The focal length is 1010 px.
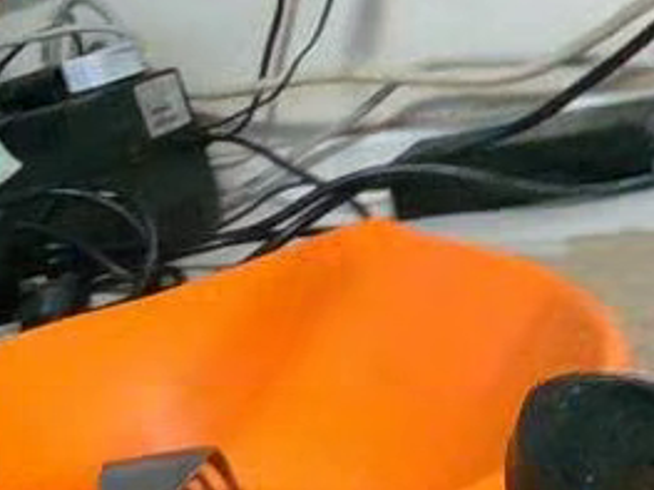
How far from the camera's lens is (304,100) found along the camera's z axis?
2.090ft

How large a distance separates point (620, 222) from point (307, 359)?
0.225m

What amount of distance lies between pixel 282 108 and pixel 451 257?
415 mm

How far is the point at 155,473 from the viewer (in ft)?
0.710

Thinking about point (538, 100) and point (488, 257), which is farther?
point (538, 100)

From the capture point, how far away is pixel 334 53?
24.44 inches

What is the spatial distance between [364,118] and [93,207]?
0.593 ft

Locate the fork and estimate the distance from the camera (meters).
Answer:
(142,488), 0.211 meters

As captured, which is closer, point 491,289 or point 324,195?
point 491,289

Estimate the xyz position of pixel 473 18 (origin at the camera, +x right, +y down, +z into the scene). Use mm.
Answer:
(76, -120, 566)

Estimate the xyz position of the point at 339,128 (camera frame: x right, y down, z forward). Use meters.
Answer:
(0.006, -0.070, 0.626)

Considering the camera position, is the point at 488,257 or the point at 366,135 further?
the point at 366,135

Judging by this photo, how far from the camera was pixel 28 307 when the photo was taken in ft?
1.554

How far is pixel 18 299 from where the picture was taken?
1.568 ft

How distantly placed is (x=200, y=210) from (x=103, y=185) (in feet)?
0.234

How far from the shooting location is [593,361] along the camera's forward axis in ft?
0.573

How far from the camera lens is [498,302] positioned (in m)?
0.222

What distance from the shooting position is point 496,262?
0.759ft
